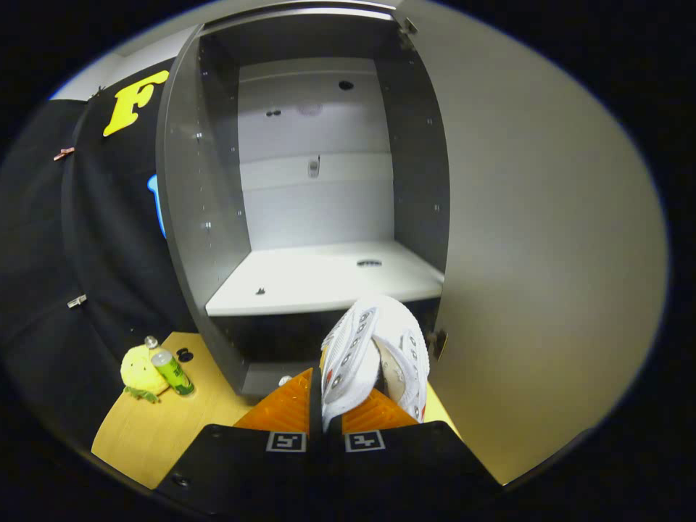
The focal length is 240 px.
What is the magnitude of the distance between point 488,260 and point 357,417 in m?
0.217

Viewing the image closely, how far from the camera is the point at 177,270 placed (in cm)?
22.1

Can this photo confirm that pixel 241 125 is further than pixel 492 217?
Yes

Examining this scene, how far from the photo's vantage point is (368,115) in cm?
45.7

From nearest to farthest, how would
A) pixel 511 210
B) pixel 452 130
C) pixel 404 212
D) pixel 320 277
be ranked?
pixel 511 210, pixel 452 130, pixel 320 277, pixel 404 212

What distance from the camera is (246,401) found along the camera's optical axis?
38.9 centimetres

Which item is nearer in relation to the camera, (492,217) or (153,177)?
(492,217)

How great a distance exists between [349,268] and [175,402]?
1.725ft

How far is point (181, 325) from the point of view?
58.7cm

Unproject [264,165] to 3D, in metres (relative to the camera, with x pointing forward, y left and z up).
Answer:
(0.466, 0.179, 0.246)

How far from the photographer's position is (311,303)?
0.289 meters

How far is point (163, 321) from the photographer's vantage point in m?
0.564

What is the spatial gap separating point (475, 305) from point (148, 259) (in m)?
0.773

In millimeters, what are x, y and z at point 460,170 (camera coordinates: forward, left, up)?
(244, -136, 125)

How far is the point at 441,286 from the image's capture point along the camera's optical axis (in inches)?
12.48

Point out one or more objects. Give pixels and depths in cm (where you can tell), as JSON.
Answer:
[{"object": "yellow plush toy", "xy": [140, 373], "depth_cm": 28.6}, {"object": "white shoe", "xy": [375, 351]}, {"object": "wooden tabletop", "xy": [148, 428]}, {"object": "white shelf", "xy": [307, 279], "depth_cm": 35.2}, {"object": "grey shoe cabinet", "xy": [198, 217], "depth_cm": 26.8}, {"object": "small black cap", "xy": [185, 354], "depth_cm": 49.7}]

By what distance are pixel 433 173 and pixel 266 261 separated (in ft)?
1.151

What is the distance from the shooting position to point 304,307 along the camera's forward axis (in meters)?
0.287
